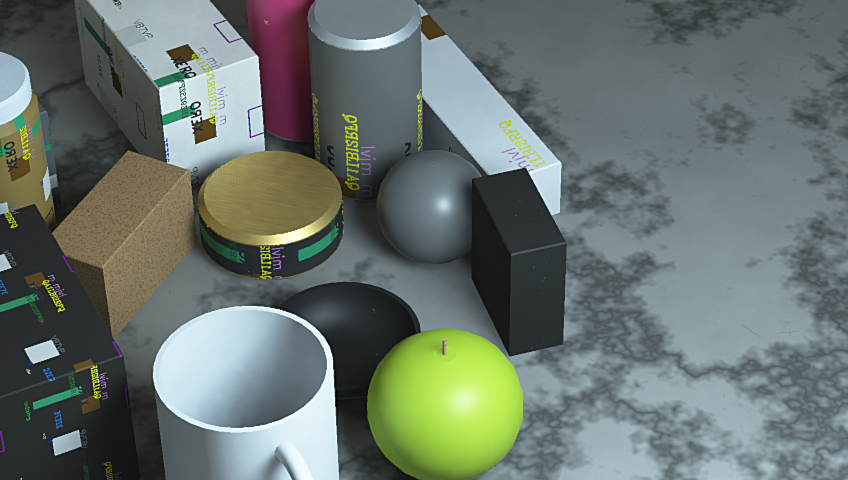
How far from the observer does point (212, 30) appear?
1.432 m

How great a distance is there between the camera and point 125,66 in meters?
1.433

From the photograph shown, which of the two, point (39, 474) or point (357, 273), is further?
point (357, 273)

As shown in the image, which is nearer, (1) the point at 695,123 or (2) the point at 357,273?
(2) the point at 357,273

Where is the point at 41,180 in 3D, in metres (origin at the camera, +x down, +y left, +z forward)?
(-0.034, 0.216, 1.338)

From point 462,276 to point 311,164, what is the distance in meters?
0.114

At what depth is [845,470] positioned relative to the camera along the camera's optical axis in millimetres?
1266

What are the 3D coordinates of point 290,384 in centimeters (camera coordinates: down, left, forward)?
(7.7, 7.1, 125.6)

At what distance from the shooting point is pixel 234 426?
1282 mm

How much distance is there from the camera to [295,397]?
1261 millimetres

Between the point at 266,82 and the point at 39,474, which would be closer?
the point at 39,474

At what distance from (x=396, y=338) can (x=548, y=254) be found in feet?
0.346

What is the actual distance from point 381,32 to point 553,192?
0.478ft

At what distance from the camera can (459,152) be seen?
142.2cm

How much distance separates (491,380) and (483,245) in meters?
0.134

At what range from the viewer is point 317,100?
4.595ft

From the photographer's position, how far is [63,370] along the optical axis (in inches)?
47.15
